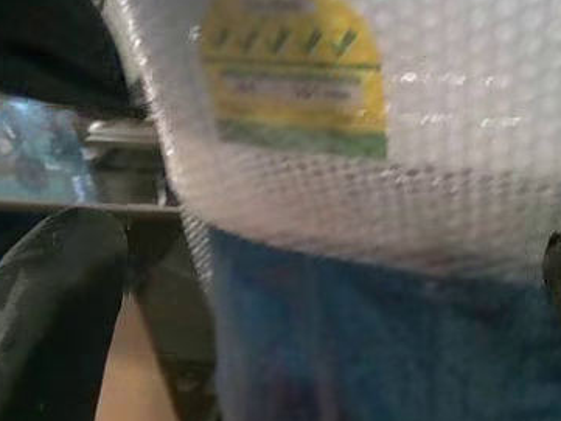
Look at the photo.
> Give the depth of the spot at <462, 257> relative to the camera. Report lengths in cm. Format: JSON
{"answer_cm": 27.3}
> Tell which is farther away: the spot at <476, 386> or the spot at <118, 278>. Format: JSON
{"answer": "spot at <476, 386>"}
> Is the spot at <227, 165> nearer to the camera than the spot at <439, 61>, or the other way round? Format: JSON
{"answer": "spot at <439, 61>"}
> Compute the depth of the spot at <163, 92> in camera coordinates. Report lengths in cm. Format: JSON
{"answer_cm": 28.3}
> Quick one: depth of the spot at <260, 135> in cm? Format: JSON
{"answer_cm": 27.2}
